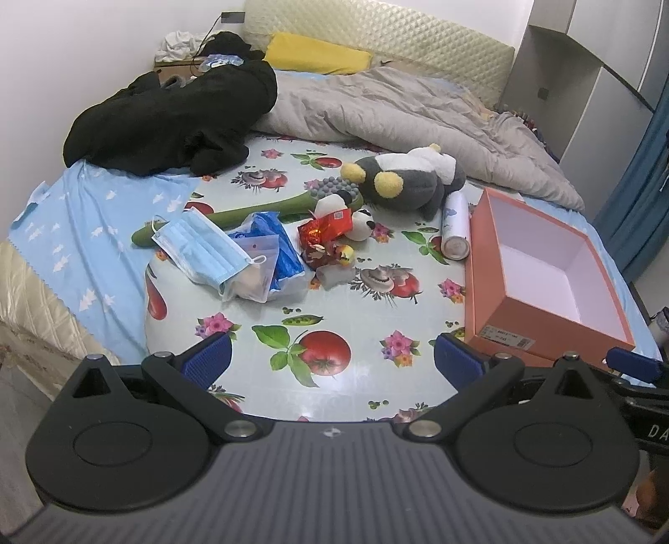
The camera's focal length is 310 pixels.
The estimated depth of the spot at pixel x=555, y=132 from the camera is 1689 mm.
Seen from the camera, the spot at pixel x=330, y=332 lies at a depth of 423 mm.
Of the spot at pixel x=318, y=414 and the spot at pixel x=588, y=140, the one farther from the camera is the spot at pixel x=588, y=140.
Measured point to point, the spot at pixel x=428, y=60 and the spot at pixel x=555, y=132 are 1040 mm apart.
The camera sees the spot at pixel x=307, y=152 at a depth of 793 mm.
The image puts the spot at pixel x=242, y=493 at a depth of 40 mm.
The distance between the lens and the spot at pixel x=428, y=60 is 1670 mm.
